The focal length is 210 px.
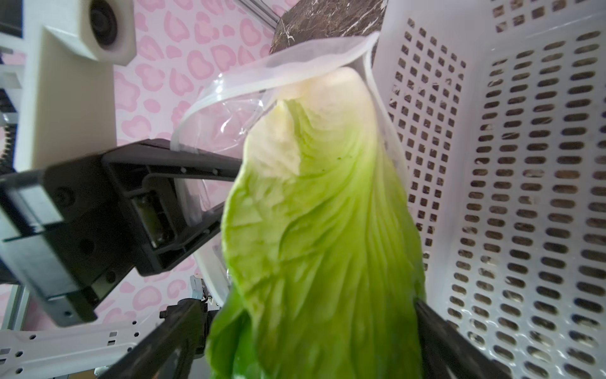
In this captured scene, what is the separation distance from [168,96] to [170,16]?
0.192m

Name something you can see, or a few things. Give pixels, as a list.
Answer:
- cabbage (311, 230)

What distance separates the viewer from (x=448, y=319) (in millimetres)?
182

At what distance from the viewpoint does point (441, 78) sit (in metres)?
0.186

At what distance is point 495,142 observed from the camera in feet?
0.598

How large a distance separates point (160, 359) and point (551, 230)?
237mm

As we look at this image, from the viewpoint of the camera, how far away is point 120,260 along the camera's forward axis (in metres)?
0.113

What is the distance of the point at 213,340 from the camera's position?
0.070 m

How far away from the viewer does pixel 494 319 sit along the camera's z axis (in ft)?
0.528

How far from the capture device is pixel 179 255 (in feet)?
0.400

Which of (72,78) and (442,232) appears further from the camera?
(442,232)

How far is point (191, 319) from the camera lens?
8.8 cm

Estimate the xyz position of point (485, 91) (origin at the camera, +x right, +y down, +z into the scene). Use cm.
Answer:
(17.0, -8.4, 19.5)

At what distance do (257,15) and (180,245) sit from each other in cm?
78.4

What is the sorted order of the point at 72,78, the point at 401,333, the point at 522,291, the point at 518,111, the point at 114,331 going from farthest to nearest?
the point at 114,331
the point at 518,111
the point at 522,291
the point at 72,78
the point at 401,333

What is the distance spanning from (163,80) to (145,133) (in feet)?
0.480

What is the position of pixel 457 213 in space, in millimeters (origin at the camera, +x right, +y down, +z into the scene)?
(143, 20, 194)

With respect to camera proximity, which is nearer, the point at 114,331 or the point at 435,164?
the point at 435,164
